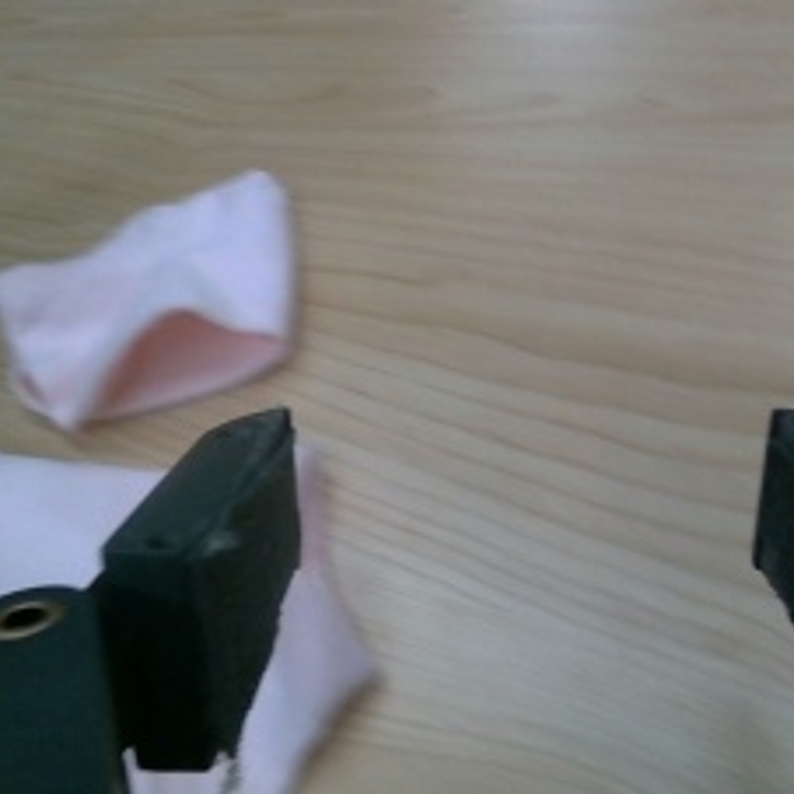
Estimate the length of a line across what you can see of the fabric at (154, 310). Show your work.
Actual span ≈ 9.3 cm
Edges: (12, 363), (291, 260)
Span in pixels = sqrt((291 - 12)^2 + (363 - 260)^2) = 297 px
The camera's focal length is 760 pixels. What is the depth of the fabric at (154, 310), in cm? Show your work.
Distance from the camera = focal length * actual span / span in pixels = 760 * 9.3 / 297 = 23.8 cm
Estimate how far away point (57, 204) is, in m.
0.301
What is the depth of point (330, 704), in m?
0.152
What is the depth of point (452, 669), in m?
0.151
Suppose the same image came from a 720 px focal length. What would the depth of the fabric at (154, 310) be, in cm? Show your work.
Distance from the camera = focal length * actual span / span in pixels = 720 * 9.3 / 297 = 22.5 cm
